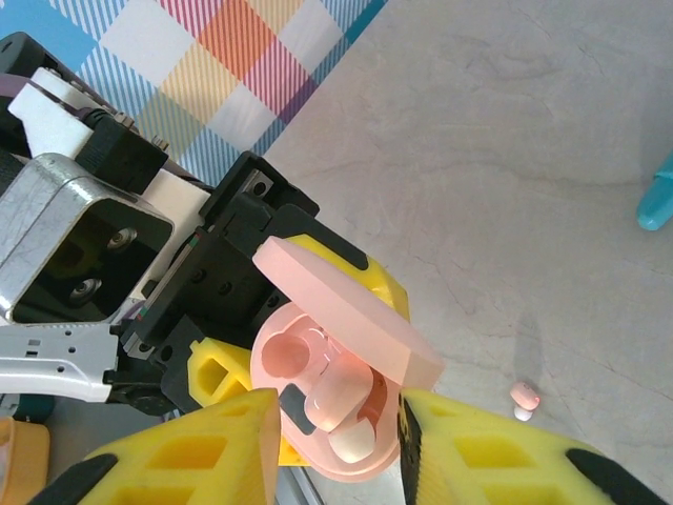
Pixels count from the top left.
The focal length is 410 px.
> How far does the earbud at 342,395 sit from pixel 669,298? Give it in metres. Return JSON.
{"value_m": 0.30}
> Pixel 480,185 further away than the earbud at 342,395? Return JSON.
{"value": true}
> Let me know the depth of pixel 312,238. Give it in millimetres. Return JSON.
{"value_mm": 146}
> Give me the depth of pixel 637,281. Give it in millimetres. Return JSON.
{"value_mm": 306}
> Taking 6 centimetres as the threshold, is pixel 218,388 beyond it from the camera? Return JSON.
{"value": true}
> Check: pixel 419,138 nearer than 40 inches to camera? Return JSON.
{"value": true}
